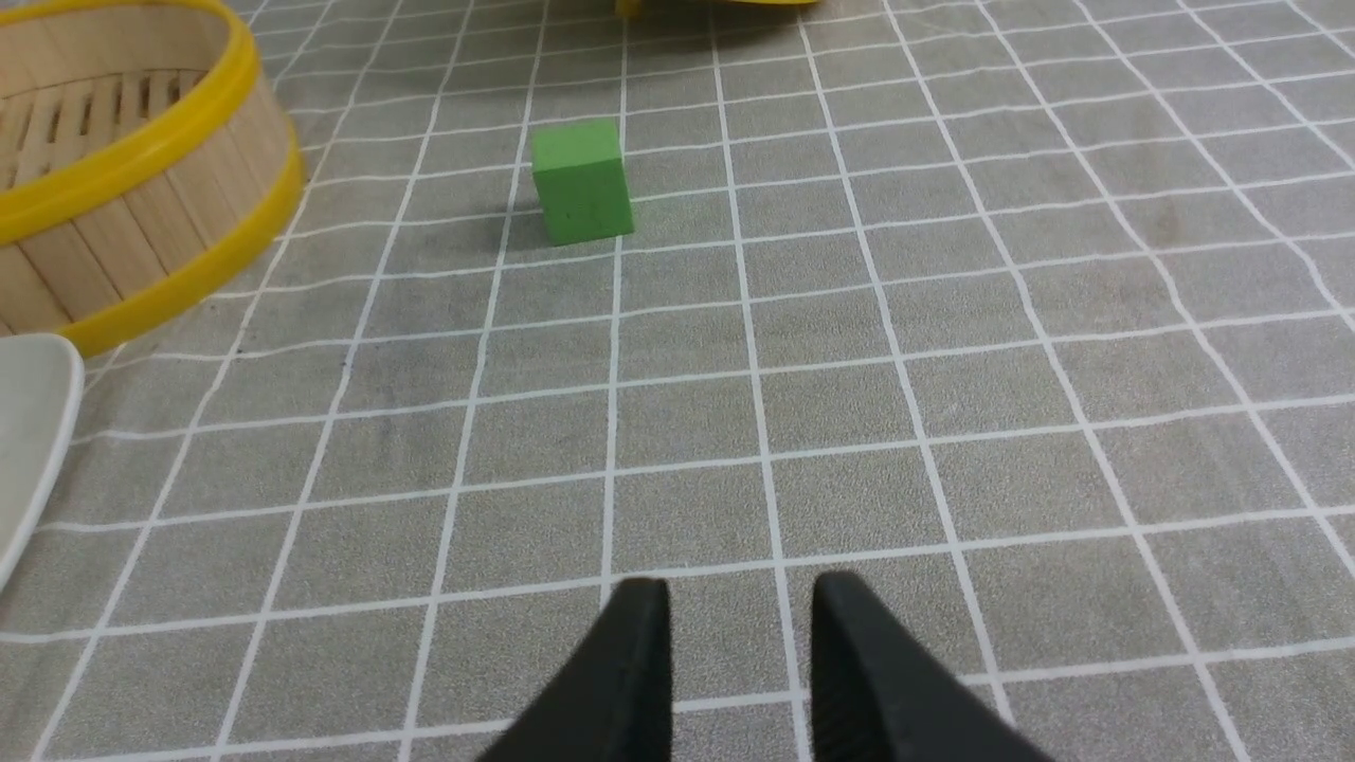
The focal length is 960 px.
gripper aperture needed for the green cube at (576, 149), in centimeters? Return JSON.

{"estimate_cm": 4}

